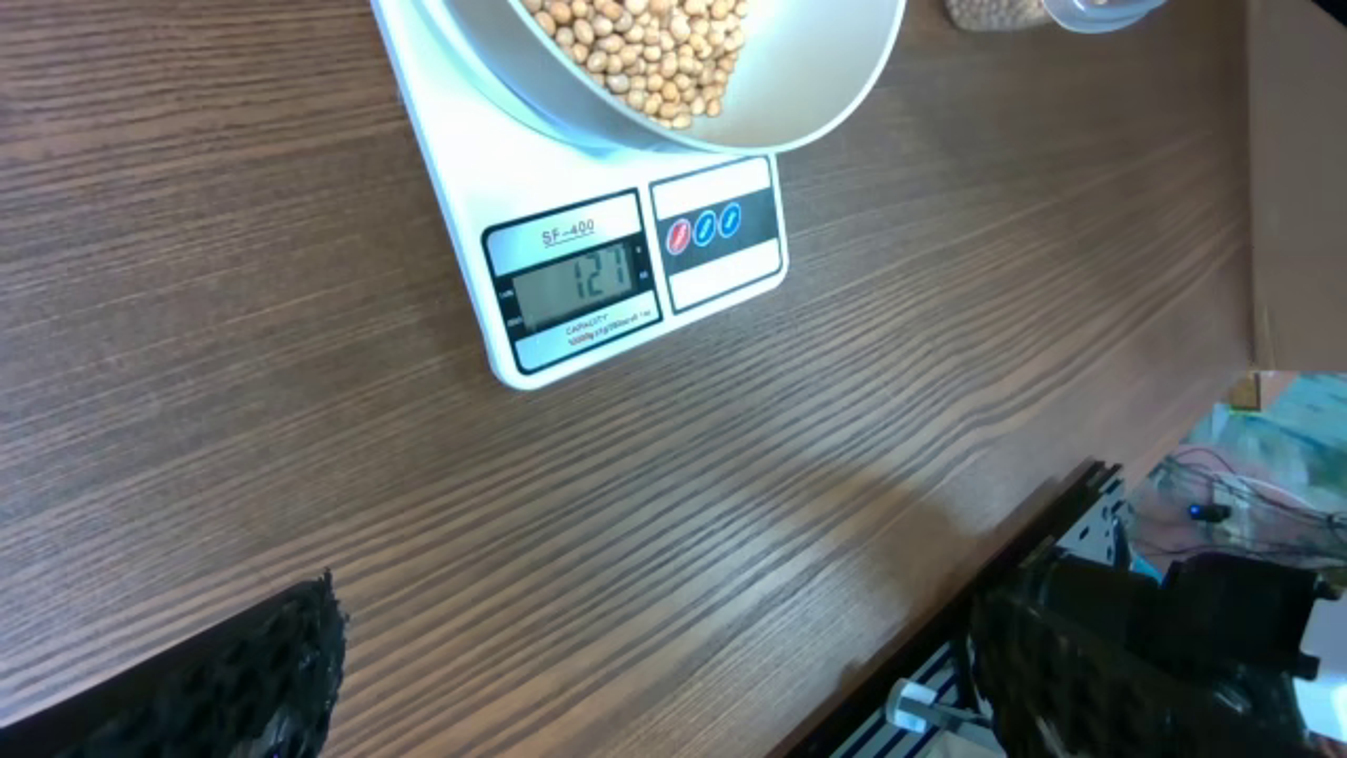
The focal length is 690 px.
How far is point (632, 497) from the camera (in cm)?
30.2
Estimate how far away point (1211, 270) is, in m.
0.685
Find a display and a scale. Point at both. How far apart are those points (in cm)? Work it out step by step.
Display: at (563, 287), depth: about 25.5 cm
Scale: at (619, 241), depth: about 26.7 cm
Gap in the image plane: about 2.8 cm
Depth gap = 26.7 - 25.5 = 1.2 cm
Straight-line distance = sqrt(gap in the image plane^2 + depth gap^2) = sqrt(2.8^2 + 1.2^2) = 3.0 cm
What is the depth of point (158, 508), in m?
0.204
